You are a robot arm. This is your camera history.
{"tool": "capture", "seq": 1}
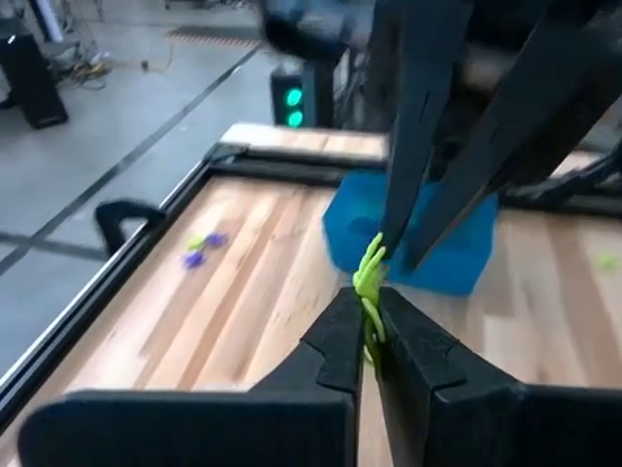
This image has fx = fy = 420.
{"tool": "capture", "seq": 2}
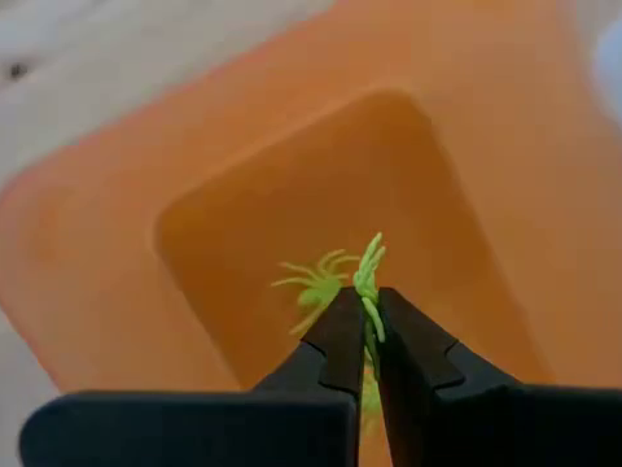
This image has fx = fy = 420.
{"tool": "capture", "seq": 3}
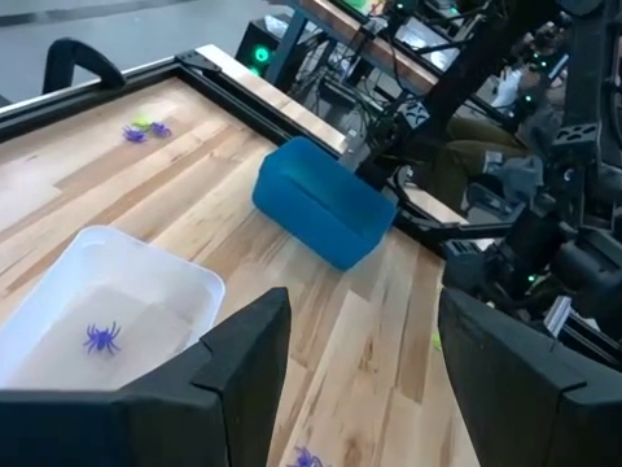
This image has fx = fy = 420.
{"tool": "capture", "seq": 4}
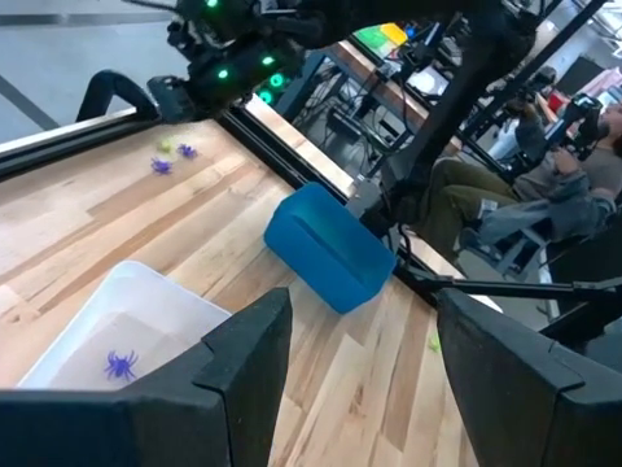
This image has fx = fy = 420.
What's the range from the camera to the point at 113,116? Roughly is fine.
2 ft, roughly.
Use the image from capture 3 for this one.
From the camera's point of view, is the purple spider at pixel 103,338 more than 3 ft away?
No
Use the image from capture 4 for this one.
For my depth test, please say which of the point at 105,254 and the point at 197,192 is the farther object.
That's the point at 197,192.
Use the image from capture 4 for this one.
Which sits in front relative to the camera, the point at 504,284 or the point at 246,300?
The point at 246,300 is closest.
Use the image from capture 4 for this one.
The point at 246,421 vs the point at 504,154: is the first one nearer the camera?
Yes
